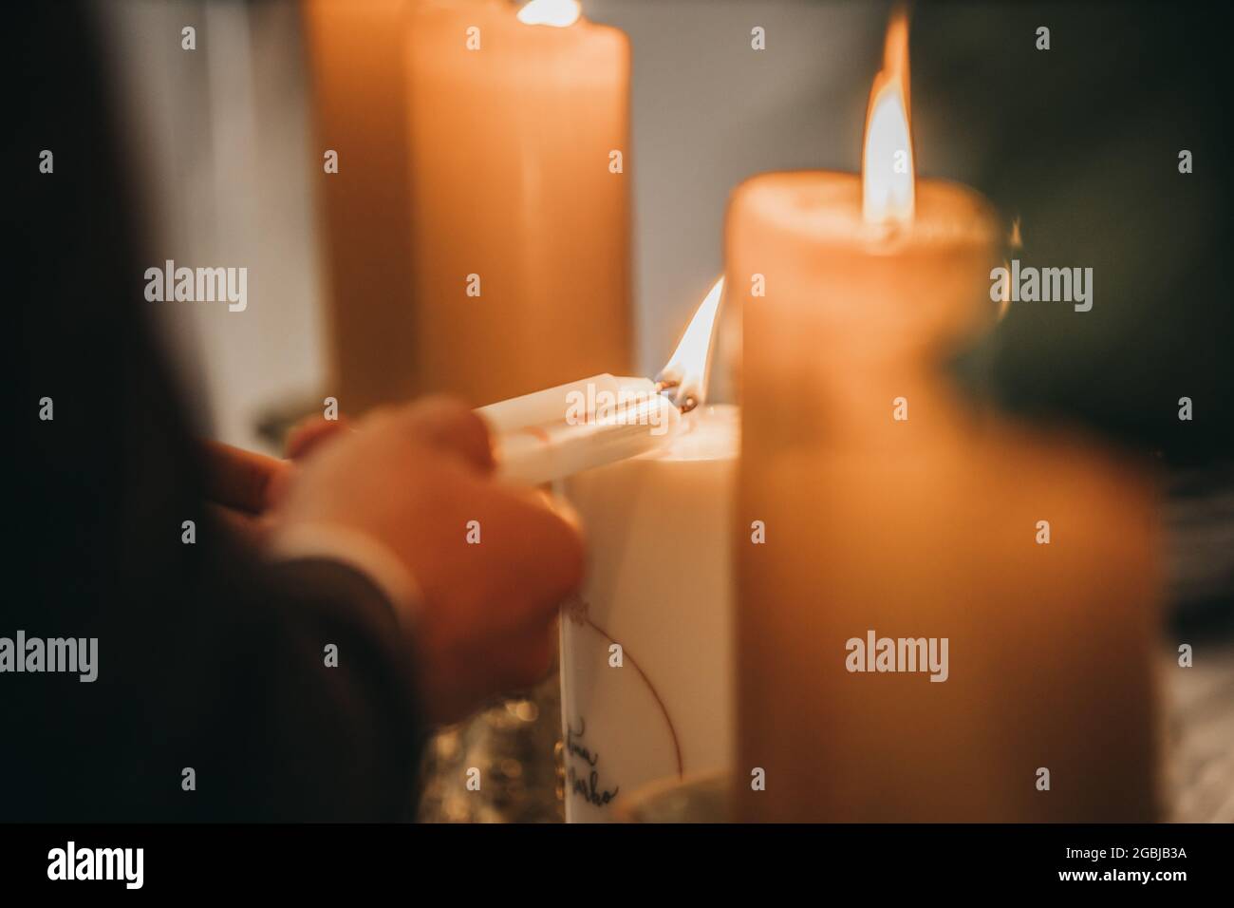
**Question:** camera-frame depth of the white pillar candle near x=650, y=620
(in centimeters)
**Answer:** 41.8

